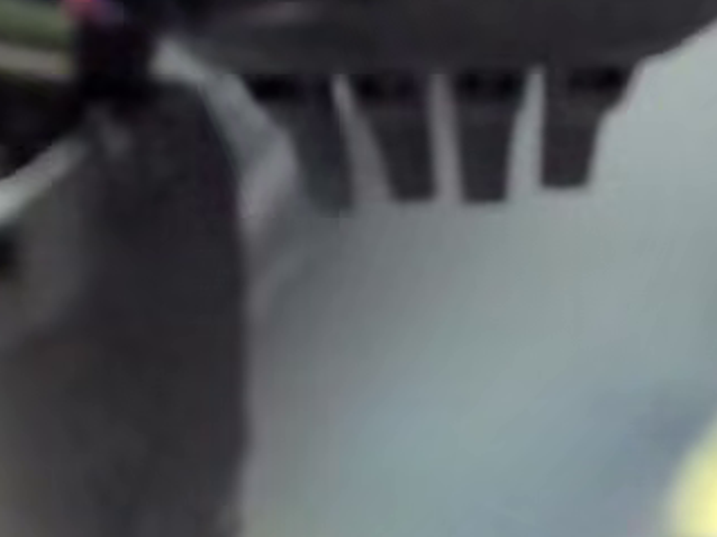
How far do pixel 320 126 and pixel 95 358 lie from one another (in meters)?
0.044

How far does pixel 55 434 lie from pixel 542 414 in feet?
1.336

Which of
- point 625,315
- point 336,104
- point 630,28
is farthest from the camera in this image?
point 625,315

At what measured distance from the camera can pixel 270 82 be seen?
89 mm

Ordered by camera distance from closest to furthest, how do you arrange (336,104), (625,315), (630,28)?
(630,28) → (336,104) → (625,315)

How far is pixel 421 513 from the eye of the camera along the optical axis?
45.7 centimetres

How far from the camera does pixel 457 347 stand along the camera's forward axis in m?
0.469

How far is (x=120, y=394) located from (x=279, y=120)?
0.042m

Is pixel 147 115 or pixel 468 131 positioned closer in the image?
pixel 147 115

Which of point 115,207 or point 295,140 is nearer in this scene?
point 115,207

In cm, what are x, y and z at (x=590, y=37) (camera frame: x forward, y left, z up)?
(6.3, -2.3, 2.3)

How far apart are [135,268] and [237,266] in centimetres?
1.6

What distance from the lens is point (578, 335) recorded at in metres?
0.444

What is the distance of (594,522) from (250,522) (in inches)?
8.95

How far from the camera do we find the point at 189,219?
0.262 feet

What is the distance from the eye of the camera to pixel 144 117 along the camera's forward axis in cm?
7.2

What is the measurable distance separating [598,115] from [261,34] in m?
0.059

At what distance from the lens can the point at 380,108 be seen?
0.317 feet

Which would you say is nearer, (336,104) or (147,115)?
(147,115)

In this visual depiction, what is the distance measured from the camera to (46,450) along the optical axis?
0.073 m

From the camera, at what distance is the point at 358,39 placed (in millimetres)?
65

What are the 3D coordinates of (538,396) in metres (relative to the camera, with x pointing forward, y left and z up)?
(0.446, -0.119, -0.085)

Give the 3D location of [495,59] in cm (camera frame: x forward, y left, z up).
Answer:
(6.6, -1.4, 2.1)
